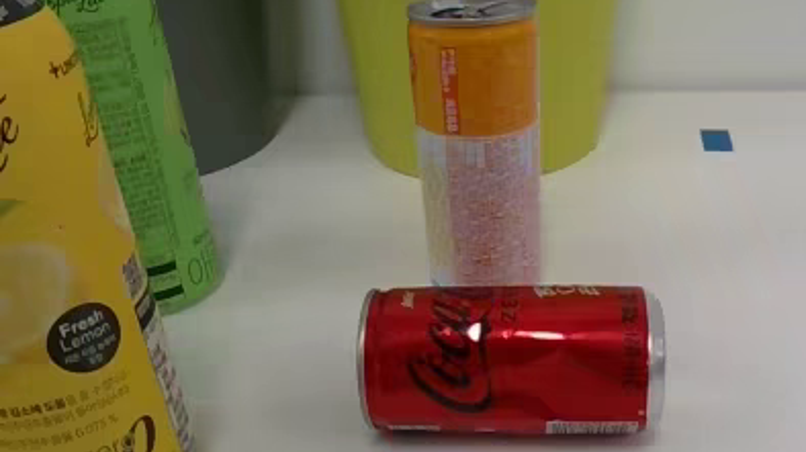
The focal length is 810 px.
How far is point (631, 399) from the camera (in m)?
0.271
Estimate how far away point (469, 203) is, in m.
0.332
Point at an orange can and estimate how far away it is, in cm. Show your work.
Pixel: (477, 136)
Edge pixels: (419, 140), (539, 137)
Apparent span = sqrt((539 - 419)^2 + (140 - 137)^2) = 120 px
True span: about 4.9 cm
Depth = focal length * true span / apparent span = 810 * 4.9 / 120 = 33.1 cm
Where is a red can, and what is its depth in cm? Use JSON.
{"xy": [512, 363], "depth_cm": 27.1}
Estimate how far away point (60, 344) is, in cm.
22.0
